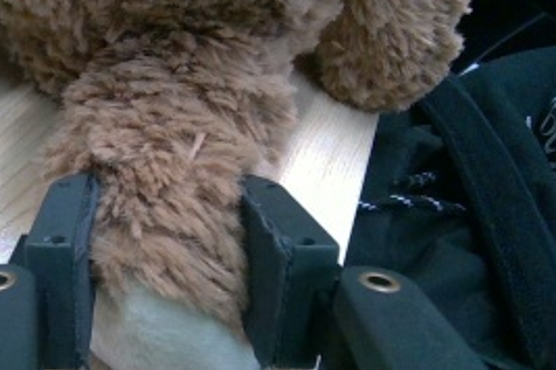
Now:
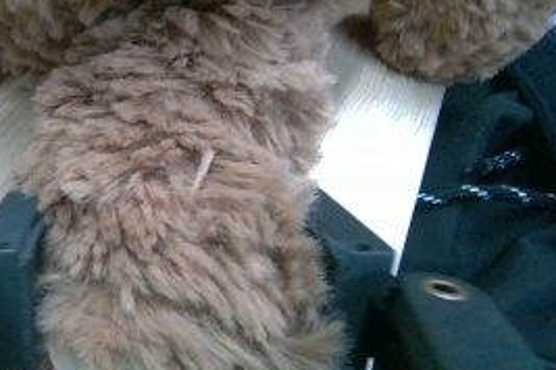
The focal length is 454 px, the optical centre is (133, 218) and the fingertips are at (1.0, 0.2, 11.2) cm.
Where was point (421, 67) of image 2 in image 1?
[354, 97]
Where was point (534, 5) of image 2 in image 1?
[435, 56]
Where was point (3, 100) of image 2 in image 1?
[18, 102]
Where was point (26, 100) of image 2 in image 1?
[40, 101]
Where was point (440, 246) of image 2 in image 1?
[375, 244]
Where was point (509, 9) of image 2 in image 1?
[418, 57]
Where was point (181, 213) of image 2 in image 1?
[180, 171]
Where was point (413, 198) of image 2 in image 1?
[354, 202]
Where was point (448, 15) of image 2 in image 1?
[375, 57]
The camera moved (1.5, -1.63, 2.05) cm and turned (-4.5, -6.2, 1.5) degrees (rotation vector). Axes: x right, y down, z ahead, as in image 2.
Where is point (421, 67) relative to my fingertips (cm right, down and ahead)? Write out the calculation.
Same point in image 1: (354, 97)
Lens distortion: small
Without the rotation = (354, 97) rotated by (4.5, 6.2, -1.5) degrees = (421, 42)
Disparity in y = 42 - 67 = -25 px
Pixels from centre = 42 - 218 = -176 px
Depth = (focal length * move down - pixels from centre * move ahead) / disparity = (454 * (-1.63) - (-176) * 2.05) / (-25) = (-740.02 - (-360.8)) / (-25) = -379.22 / (-25) = 15.2 cm
Right of the camera ~ 9.8 cm
Down from the camera ~ -5.1 cm
Offset = (right, down, depth) - fingertips = (9.8, -5.1, 15.2) - (1.0, 0.2, 11.2) = (8.8, -5.3, 4.0) cm
Would closing now pinch that exact spot? no
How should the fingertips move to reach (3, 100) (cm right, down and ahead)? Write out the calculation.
Same point in image 1: (18, 102)
Lens distortion: small
Without the rotation = (18, 102) rotated by (4.5, 6.2, -1.5) degrees = (64, 69)
Disparity in x = 64 - 3 = 61 px
Pixels from centre = 64 - 133 = -69 px
Depth = (focal length * move right - pixels from centre * move ahead) / disparity = (454 * 1.5 - (-69) * 2.05) / 61 = (681 - (-141.45)) / 61 = 822.45 / 61 = 13.5 cm
Right of the camera = (x - centre x) * depth / focal length = (3 - 133) * 13.5 / 454 = -3.9 cm
Down from the camera = (y - centre y) * depth / focal length = (100 - 218) * 13.5 / 454 = -3.5 cm
Offset = (right, down, depth) - fingertips = (-3.9, -3.5, 13.5) - (1.0, 0.2, 11.2) = (-4.9, -3.7, 2.3) cm
Would closing now pinch that exact spot? no
